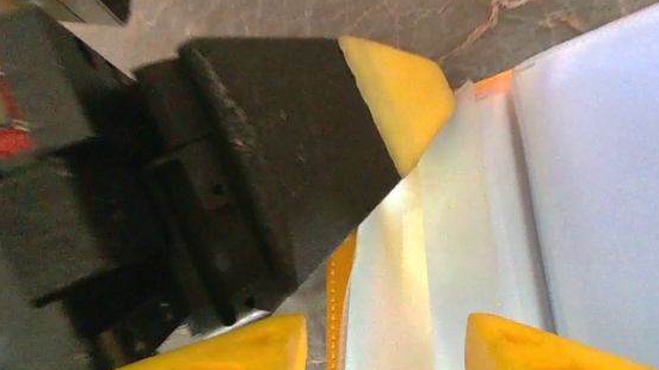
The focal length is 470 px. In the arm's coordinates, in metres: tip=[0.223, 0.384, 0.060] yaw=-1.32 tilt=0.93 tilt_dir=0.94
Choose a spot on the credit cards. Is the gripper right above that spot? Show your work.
Credit cards: at (644, 178)
Spot straight below the gripper: (481, 317)
Offset right in the image ≈ 0.042 m
Offset up in the image ≈ 0.032 m
Image right, in the arm's axes = (cos(yaw), sin(yaw)) = (cos(-1.32), sin(-1.32)) = (0.248, -0.969)
Image up, in the arm's axes = (-sin(yaw), cos(yaw)) = (0.969, 0.248)
Move = offset right × image right + offset up × image up = 0.042 × (0.248, -0.969) + 0.032 × (0.969, 0.248) = (0.041, -0.033) m
Goal = tip + move = (0.223, 0.384) + (0.041, -0.033) = (0.264, 0.351) m
Distance to move = √(0.041² + (-0.033)²) = 0.053 m
Lined up (within 0.02 m)? 0.053 ≥ 0.02, so no
